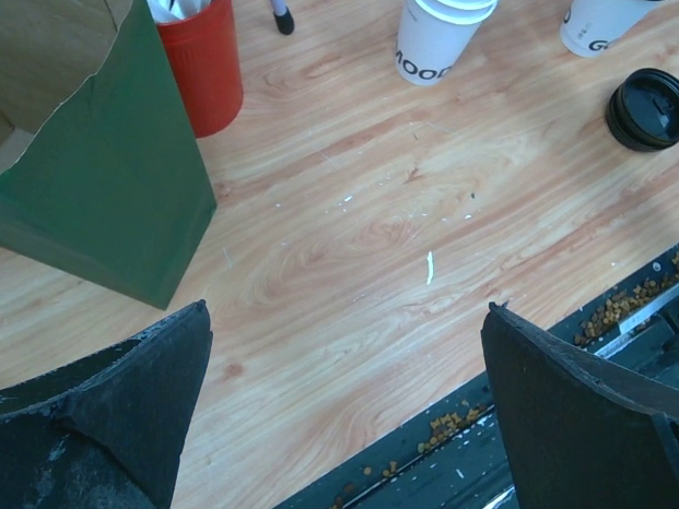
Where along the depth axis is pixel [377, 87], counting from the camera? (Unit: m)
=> 0.522 meters
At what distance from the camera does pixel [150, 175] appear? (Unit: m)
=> 0.284 meters
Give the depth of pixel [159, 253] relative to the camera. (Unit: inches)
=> 14.0 inches
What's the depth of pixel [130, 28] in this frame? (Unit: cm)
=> 20.4 centimeters
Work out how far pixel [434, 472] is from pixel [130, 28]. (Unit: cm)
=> 39.6 centimeters
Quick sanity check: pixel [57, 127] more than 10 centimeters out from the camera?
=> Yes
